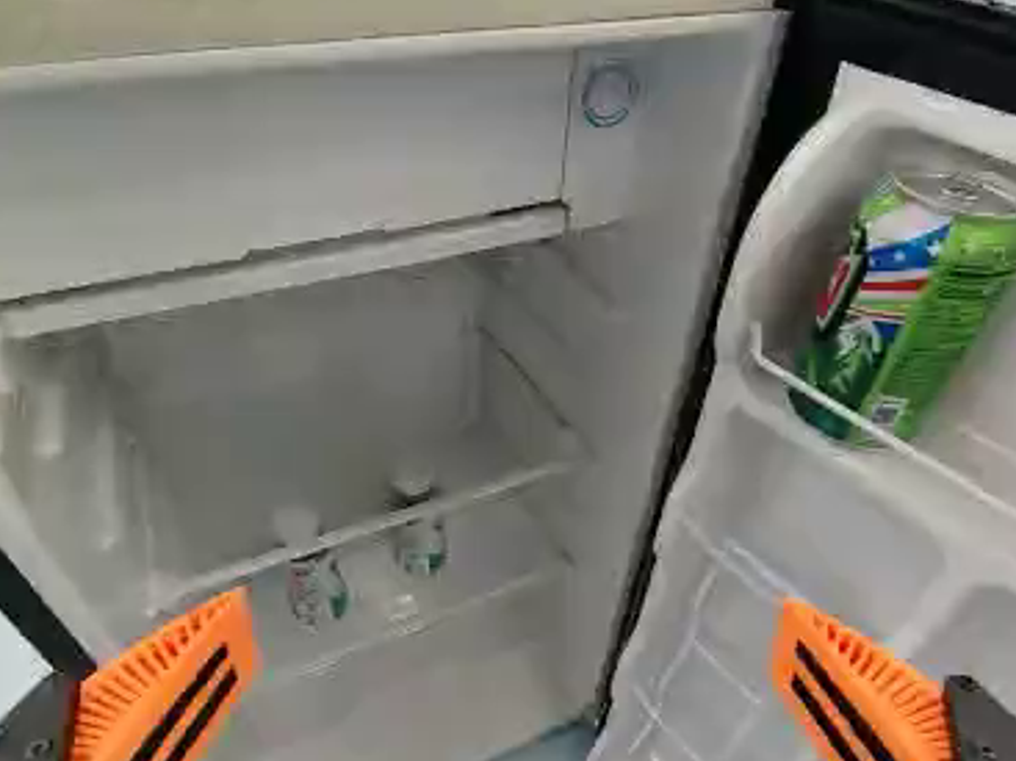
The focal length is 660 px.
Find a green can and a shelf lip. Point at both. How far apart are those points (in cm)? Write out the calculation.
Green can: at (928, 264), depth ~ 25.9 cm
Shelf lip: at (380, 250), depth ~ 41.6 cm
Gap in the image plane ~ 25.5 cm
Depth gap = 41.6 - 25.9 = 15.7 cm
Total distance = sqrt(gap in the image plane**2 + depth gap**2) = sqrt(25.5**2 + 15.7**2) = 29.9 cm
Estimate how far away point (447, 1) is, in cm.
26.1
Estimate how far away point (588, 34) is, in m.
0.30
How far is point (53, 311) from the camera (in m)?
0.35
